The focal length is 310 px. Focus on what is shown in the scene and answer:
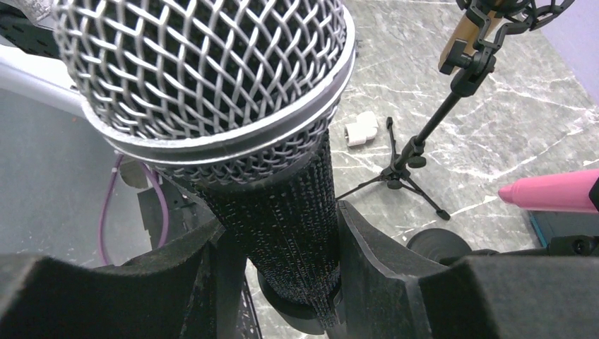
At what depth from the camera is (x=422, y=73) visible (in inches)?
23.33

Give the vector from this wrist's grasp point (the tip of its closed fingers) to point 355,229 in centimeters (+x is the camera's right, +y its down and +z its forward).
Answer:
(2.3, 0.2, -4.7)

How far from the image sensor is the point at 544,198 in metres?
0.261

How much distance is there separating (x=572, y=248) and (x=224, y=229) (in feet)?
0.857

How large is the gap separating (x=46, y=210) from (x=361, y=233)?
60.3 centimetres

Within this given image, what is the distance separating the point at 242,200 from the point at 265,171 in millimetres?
13

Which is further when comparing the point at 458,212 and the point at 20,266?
the point at 458,212

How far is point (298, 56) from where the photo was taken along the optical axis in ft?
0.173

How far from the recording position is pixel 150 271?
61 millimetres

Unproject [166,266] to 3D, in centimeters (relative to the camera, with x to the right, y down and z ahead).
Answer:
(-3.1, 2.2, 6.8)

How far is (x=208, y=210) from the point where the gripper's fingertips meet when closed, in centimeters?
38.4

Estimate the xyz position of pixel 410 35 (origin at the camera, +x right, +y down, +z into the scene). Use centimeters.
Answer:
(21.6, -27.1, 62.3)

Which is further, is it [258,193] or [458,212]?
[458,212]

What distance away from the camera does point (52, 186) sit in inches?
20.28

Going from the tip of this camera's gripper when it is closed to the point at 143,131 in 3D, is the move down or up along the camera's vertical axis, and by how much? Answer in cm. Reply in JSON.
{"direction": "up", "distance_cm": 2.5}

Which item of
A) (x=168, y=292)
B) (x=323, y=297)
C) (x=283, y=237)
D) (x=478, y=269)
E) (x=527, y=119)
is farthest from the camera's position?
(x=527, y=119)

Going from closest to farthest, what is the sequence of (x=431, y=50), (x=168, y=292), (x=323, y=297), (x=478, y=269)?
(x=478, y=269), (x=168, y=292), (x=323, y=297), (x=431, y=50)

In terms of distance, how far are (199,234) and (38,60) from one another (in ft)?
1.286

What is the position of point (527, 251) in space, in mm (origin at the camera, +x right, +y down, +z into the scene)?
(206, 77, 281)

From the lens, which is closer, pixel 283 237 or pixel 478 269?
pixel 478 269

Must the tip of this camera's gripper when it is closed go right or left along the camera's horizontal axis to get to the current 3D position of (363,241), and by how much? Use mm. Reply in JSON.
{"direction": "right", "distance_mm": 23}

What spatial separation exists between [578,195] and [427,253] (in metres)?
0.263

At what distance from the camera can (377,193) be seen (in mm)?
514

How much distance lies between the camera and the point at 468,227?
495 millimetres

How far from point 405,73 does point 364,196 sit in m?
0.263

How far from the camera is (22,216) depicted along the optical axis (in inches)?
19.63

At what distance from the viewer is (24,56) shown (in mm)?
338
